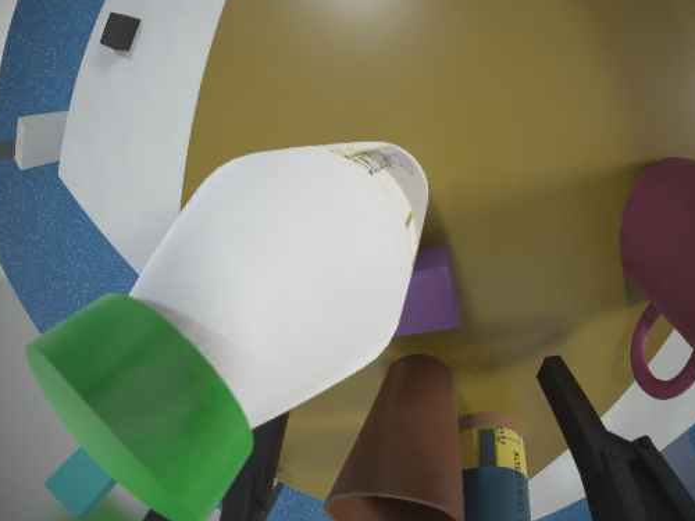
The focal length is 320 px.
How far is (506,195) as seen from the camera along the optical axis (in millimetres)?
149

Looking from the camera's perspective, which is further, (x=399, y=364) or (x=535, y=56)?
(x=399, y=364)

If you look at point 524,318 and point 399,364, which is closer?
point 524,318

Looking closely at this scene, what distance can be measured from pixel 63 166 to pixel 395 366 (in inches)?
15.37

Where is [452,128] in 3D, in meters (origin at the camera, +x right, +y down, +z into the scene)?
(0.052, -0.066, 0.145)

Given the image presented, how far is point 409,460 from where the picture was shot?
0.383 ft

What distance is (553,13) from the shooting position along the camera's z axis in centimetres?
10.4

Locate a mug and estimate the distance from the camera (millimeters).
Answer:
(690, 266), 74 millimeters

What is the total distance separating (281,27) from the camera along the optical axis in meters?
0.146

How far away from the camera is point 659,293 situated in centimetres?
9.9

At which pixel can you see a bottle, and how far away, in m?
(252, 303), 0.039 m

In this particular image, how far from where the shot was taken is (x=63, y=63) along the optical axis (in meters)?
1.263

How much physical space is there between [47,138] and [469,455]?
194.2 centimetres

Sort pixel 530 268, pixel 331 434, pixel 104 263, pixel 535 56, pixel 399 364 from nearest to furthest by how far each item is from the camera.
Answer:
pixel 535 56 < pixel 530 268 < pixel 399 364 < pixel 331 434 < pixel 104 263

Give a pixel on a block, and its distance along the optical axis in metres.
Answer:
(430,295), 0.145 metres

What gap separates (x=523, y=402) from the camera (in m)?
0.191

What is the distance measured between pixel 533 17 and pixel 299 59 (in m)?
0.128

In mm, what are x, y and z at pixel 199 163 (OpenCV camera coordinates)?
(-100, -65, 193)

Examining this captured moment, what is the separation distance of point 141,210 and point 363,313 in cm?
25.1

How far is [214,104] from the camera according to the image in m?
0.175

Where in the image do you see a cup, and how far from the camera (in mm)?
(405,460), 117 mm
